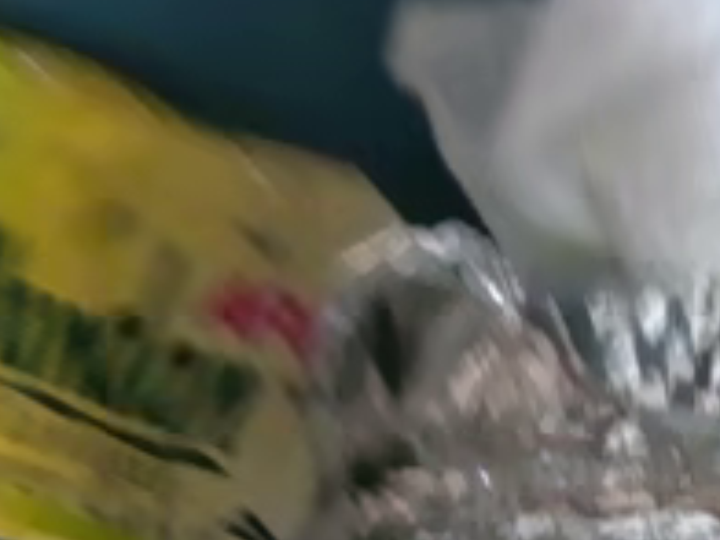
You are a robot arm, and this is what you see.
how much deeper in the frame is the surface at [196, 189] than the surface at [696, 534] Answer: About 39 millimeters.
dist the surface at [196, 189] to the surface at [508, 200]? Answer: About 37 millimeters.
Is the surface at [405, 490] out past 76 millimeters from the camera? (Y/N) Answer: Y.
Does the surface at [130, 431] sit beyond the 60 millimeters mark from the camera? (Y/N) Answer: Y.
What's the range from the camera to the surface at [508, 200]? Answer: About 144 millimeters.
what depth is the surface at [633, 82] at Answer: About 136 millimeters.
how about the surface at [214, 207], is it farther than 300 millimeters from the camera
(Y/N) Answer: N.
